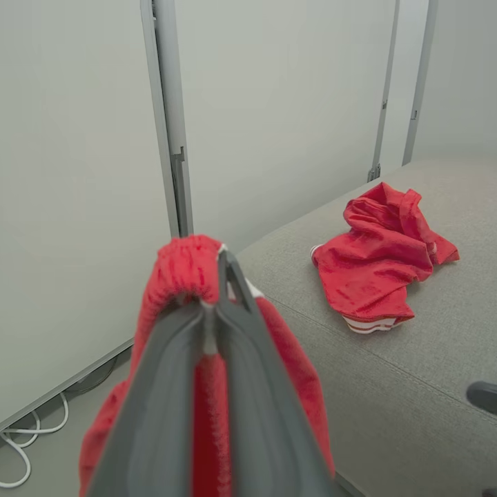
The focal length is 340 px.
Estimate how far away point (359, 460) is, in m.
0.441
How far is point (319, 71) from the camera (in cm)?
103.5
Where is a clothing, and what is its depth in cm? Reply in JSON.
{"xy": [379, 257], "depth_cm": 46.4}
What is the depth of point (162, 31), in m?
0.658
